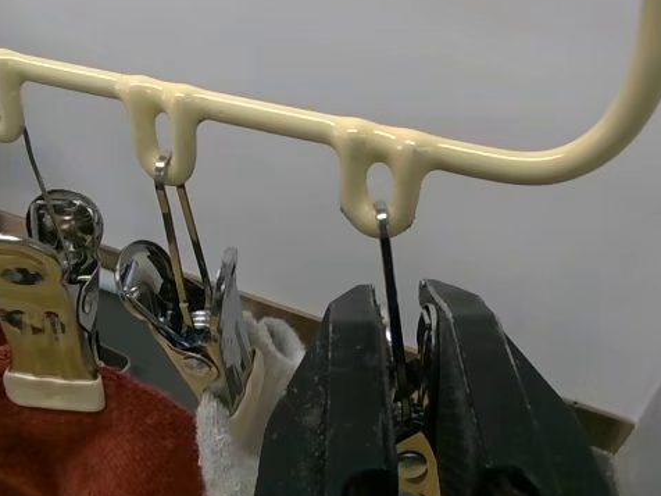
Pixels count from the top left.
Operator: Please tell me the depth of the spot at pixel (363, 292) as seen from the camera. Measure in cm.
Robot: 9.0cm
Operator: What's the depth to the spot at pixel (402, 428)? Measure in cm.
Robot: 8.6cm
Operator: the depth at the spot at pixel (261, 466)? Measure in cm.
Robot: 6.5cm
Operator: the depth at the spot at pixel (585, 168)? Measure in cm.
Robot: 9.7cm
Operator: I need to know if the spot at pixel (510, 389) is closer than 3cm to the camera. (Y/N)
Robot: N
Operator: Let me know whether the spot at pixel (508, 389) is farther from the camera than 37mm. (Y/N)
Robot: Y
